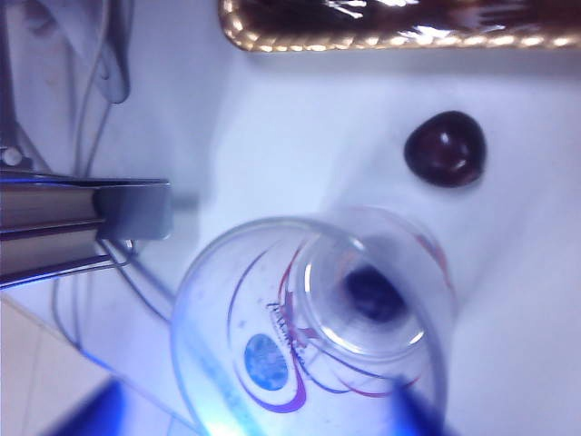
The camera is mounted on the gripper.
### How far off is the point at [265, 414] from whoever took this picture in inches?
5.6

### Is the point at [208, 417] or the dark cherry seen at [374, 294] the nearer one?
point at [208, 417]

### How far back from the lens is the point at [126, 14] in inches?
9.3

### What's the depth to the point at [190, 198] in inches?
9.1

